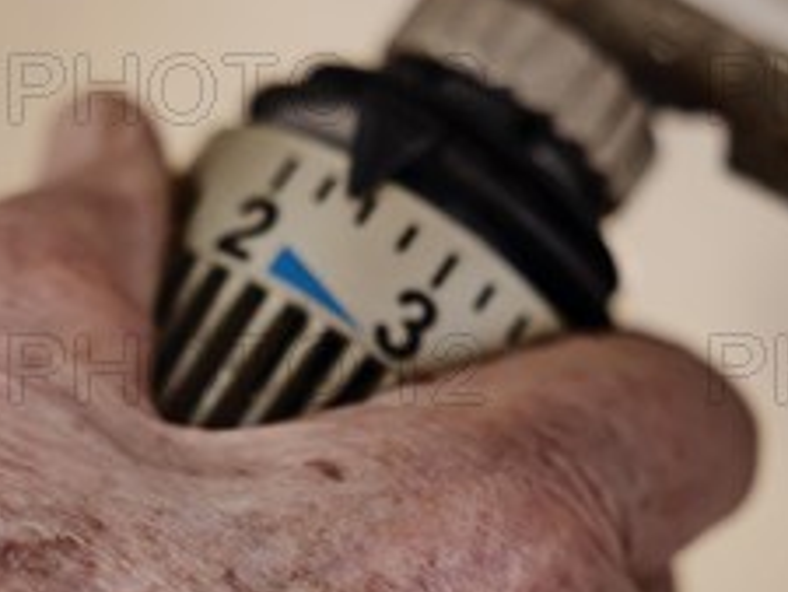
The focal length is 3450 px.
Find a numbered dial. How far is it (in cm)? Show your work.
Pixel: (320, 288)
Edge pixels: (162, 288), (544, 299)
Size in the image = √((544 − 162)² + (299 − 288)²) = 382 px
True size ≈ 4.6 cm
Distance = focal length × true size / size in the image = 3450 × 4.6 / 382 = 41.5 cm
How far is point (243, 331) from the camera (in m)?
0.417
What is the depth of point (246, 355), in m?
0.416
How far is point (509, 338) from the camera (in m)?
0.420
